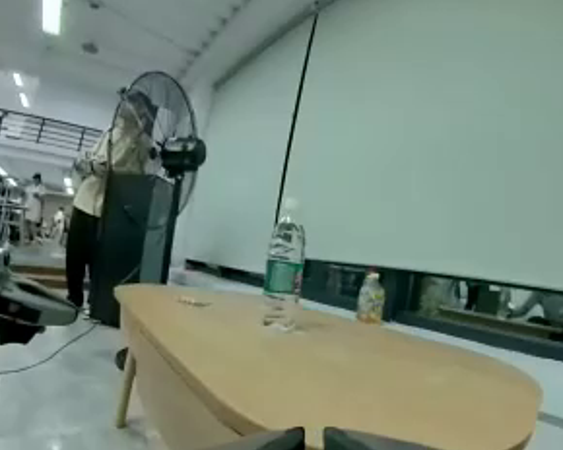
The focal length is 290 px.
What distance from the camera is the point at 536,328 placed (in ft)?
2.554

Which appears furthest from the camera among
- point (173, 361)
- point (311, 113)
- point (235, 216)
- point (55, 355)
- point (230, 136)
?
point (230, 136)

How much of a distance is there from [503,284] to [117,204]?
218.5cm

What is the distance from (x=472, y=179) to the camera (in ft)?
3.176

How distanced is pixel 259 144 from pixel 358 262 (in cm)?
136.0

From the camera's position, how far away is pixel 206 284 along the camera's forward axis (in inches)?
90.41

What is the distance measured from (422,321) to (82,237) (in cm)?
228.2

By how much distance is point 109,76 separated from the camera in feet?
12.278

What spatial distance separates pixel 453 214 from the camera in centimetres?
100.0

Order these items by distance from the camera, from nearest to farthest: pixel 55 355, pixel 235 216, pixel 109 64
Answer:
1. pixel 55 355
2. pixel 235 216
3. pixel 109 64

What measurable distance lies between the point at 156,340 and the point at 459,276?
0.987m

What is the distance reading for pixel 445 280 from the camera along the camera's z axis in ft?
3.618

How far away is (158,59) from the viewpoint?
11.528 feet

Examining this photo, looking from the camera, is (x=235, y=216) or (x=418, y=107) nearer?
(x=418, y=107)

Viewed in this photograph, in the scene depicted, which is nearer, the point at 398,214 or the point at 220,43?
the point at 398,214

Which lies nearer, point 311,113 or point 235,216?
point 311,113

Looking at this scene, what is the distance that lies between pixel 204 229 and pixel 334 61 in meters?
1.794

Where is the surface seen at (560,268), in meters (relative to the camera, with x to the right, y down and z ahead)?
(0.846, 0.090, 0.666)

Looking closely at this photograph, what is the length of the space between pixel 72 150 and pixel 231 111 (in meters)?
6.982

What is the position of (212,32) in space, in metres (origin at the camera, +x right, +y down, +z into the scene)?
(-0.751, -2.064, 2.989)

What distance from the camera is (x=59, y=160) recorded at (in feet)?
23.607

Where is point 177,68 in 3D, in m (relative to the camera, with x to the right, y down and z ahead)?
(-1.346, -2.043, 3.704)

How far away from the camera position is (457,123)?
3.500 ft
